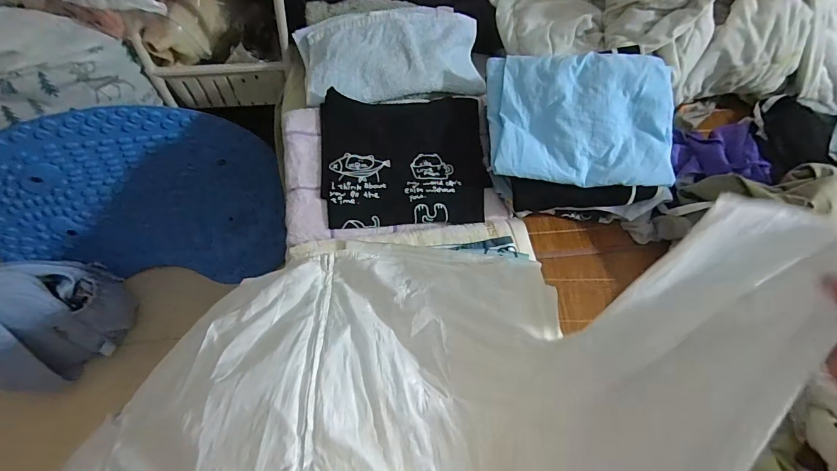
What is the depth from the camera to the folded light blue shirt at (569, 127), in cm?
59.4
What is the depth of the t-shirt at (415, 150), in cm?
63.0
